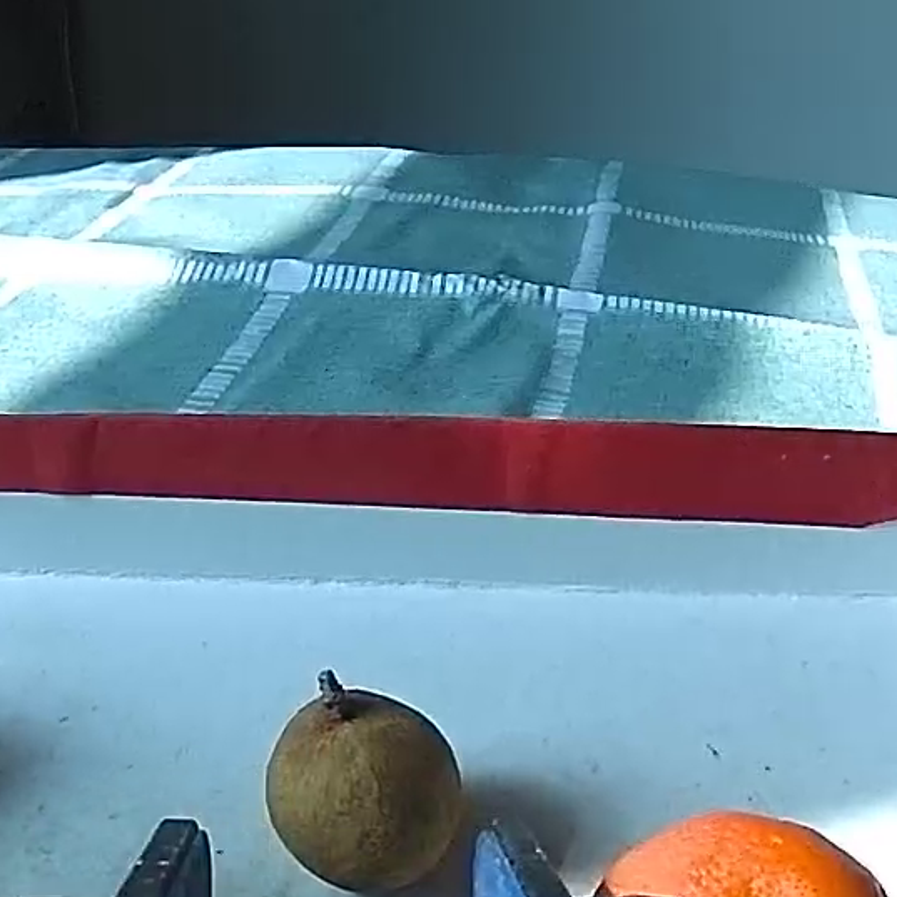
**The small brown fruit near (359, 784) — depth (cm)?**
About 17.5 cm from the camera.

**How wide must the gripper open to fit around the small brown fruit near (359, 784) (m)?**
About 0.029 m, judging by the image.

